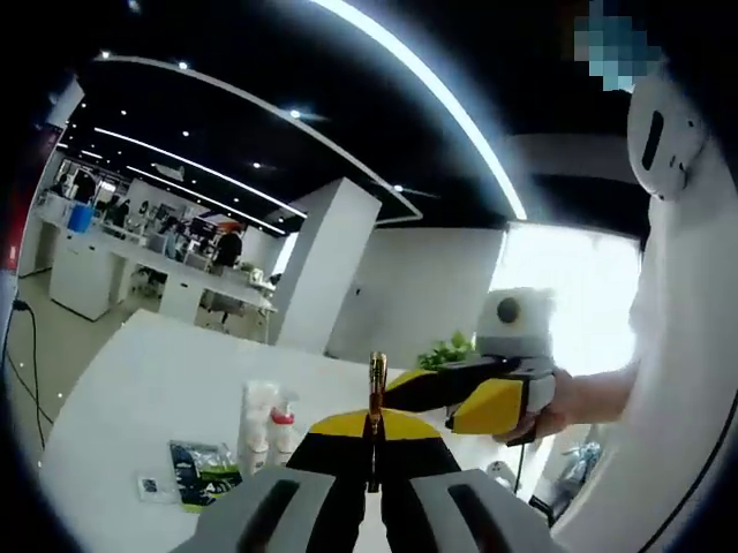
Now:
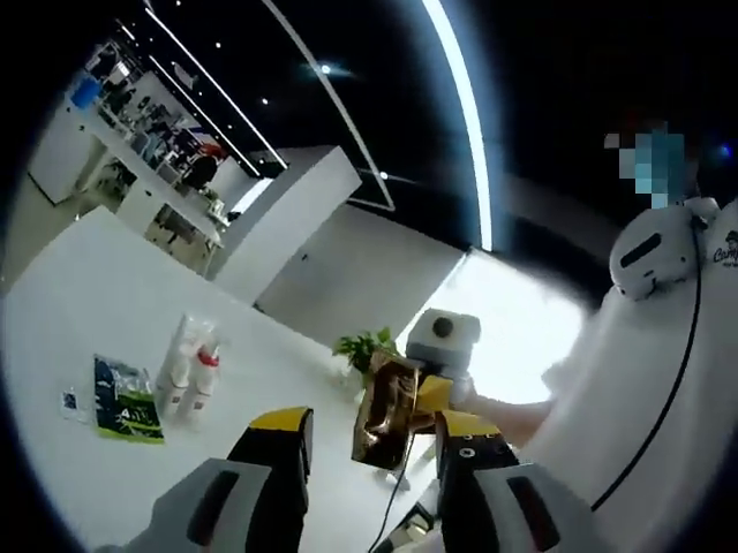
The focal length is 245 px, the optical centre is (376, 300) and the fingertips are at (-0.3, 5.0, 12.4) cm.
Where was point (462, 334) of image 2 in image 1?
[531, 311]
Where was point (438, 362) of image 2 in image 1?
[513, 352]
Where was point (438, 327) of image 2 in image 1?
[502, 312]
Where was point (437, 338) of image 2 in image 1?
[505, 324]
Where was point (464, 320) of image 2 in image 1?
[521, 295]
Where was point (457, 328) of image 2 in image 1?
[523, 306]
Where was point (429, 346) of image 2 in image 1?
[498, 336]
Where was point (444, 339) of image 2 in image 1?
[513, 323]
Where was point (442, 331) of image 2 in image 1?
[507, 315]
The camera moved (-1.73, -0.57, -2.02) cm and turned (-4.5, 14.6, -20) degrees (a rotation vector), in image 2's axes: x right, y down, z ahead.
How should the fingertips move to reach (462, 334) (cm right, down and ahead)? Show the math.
In image 1: (531, 311)
Lens distortion: too large to triangulate
Estimated depth: about 26.5 cm
Right of the camera: about 9.8 cm
Down from the camera: about 4.0 cm
From the fingertips = (right, down, depth) - fingertips = (9.8, 4.0, 26.5) - (-0.3, 5.0, 12.4) = (10.1, -1.0, 14.1) cm
Between the fingers? no
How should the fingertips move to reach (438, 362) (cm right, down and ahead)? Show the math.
In image 1: (513, 352)
Lens distortion: too large to triangulate
Estimated depth: about 27.3 cm
Right of the camera: about 7.2 cm
Down from the camera: about 7.3 cm
From the fingertips = (right, down, depth) - fingertips = (7.2, 7.3, 27.3) - (-0.3, 5.0, 12.4) = (7.5, 2.3, 14.9) cm
Between the fingers? no
